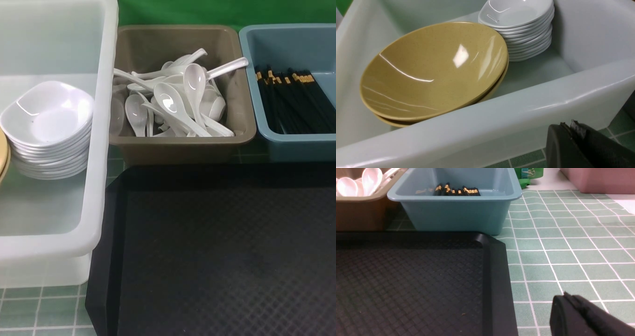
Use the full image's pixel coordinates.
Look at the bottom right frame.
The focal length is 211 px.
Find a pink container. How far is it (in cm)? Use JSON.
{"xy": [595, 179], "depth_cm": 56.2}
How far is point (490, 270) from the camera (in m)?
0.303
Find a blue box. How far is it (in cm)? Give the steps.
Location: (452, 212)
Opposite edges: (399, 201), (511, 201)
Span in pixels = 511 - 399 = 112 px
Real span: about 18.3 cm
Depth = focal length * real span / span in pixels = 211 * 18.3 / 112 = 34.5 cm
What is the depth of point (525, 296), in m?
0.303
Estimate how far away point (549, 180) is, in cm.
67.7
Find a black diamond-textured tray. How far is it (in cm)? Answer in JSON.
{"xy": [406, 280], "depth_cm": 31.7}
